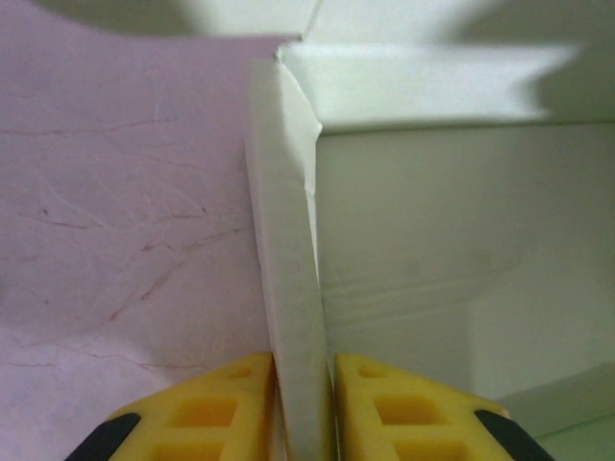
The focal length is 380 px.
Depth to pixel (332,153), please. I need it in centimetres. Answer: roughly 10.6 cm
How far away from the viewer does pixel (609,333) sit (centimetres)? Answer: roughly 12.3 cm
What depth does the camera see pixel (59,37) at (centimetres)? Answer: roughly 9.4 cm
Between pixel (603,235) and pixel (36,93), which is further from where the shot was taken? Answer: pixel (603,235)
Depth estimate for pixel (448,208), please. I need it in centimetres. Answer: roughly 11.3 cm
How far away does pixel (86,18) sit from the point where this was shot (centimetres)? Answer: roughly 9.6 cm
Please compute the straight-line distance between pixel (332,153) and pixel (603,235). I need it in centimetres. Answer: roughly 9.8 cm
